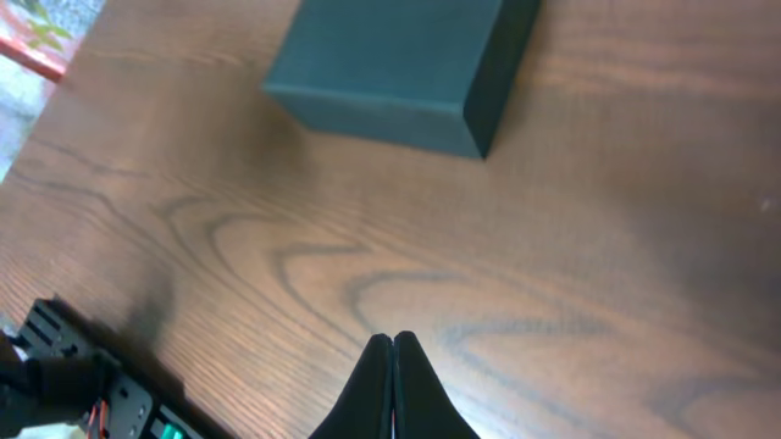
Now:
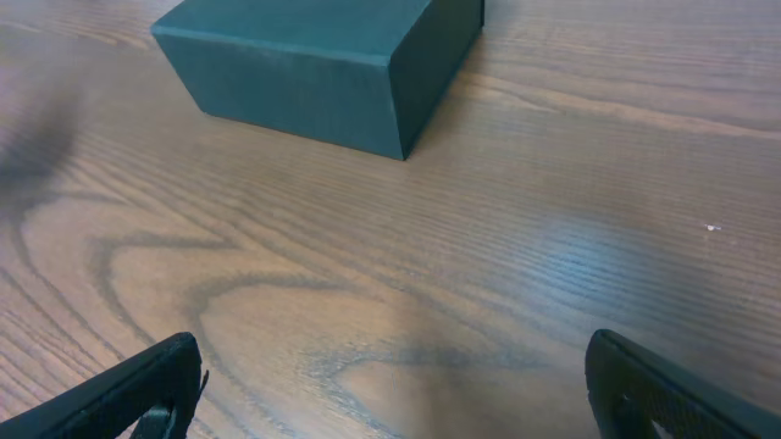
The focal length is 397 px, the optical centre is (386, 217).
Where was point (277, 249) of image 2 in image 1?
[398, 250]
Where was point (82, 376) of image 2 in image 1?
[294, 346]
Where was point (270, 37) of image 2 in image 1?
[360, 89]
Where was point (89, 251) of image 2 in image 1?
[267, 261]
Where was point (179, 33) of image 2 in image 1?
[286, 90]
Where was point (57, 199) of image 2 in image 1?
[230, 220]
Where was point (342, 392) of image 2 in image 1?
[463, 353]
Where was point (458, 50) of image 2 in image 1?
[521, 39]
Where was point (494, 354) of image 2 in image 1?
[570, 323]
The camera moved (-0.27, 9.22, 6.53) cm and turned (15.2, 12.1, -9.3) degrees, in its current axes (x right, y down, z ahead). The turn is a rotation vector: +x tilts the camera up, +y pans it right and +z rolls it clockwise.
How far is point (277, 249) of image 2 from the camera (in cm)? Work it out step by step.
Same point in image 1: (398, 250)
Lens distortion: small
Corrected for the turn = (398, 250) rotated by (-15.2, -12.1, 9.3) degrees = (296, 357)
Parallax in y = 357 − 249 = 108 px
Pixels from centre = 357 − 217 = 140 px
Depth = (focal length × move down − pixels from centre × move ahead) / parallax = (397 × 9.22 − 140 × 6.53) / 108 = (3660.34 − 914.2) / 108 = 2746.14 / 108 = 25.4 cm
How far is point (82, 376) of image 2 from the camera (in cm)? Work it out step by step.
Same point in image 1: (294, 346)
Lens distortion: small
Corrected for the turn = (294, 346) rotated by (-15.2, -12.1, 9.3) degrees = (144, 466)
Parallax in y = 466 − 376 = 90 px
Pixels from centre = 466 − 217 = 249 px
Depth = (focal length × move down − pixels from centre × move ahead) / parallax = (397 × 9.22 − 249 × 6.53) / 90 = (3660.34 − 1625.97) / 90 = 2034.37 / 90 = 22.6 cm
